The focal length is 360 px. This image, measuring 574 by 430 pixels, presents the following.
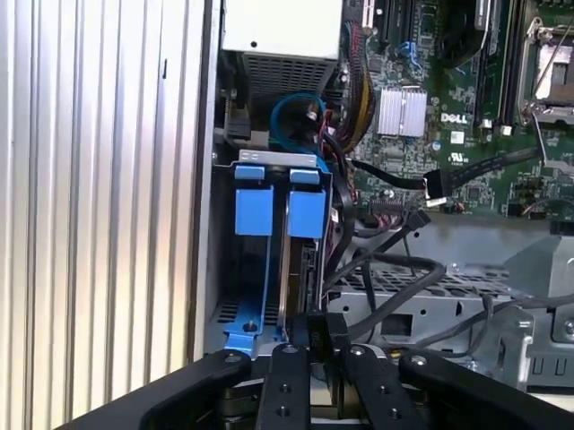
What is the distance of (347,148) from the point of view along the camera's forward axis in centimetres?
27.9

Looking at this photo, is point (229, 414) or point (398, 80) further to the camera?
point (398, 80)

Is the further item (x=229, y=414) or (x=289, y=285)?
(x=289, y=285)

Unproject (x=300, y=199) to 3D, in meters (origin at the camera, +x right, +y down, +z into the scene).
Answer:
(0.007, -0.011, 0.203)

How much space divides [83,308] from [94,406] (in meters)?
0.104

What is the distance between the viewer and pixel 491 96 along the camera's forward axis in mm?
318

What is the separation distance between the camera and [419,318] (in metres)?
0.273

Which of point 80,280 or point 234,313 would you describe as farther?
point 80,280

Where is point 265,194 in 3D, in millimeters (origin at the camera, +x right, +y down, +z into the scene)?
(-13, -14, 201)

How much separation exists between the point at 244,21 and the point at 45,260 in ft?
1.006

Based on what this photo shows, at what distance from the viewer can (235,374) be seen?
105 mm

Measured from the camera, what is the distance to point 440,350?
10.65 inches

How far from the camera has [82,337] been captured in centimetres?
35.5

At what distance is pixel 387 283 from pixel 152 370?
25.5 cm

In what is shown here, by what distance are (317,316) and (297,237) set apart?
0.062 metres

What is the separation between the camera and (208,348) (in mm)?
209

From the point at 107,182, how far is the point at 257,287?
0.180 meters

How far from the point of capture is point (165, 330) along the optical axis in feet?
1.185

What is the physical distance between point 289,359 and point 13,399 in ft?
1.292

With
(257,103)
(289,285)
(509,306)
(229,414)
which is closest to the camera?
(229,414)

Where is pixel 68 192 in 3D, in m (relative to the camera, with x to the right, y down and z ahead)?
(-0.214, -0.026, 0.343)

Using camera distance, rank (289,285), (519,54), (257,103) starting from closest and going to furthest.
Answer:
(289,285)
(257,103)
(519,54)

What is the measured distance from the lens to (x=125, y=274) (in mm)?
354
